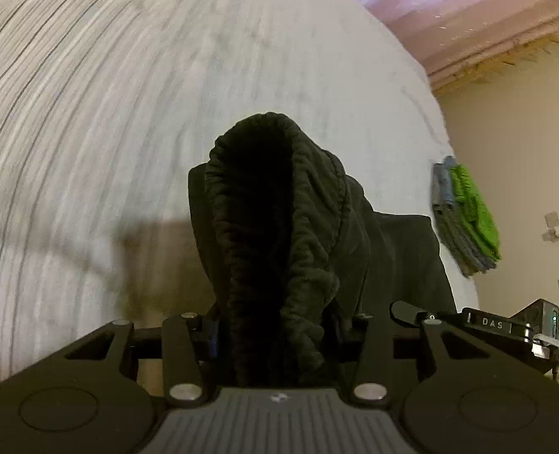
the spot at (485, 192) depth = 68.5 inches
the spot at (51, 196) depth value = 6.3 inches
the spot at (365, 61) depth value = 29.6 inches
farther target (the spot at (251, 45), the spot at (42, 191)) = the spot at (251, 45)
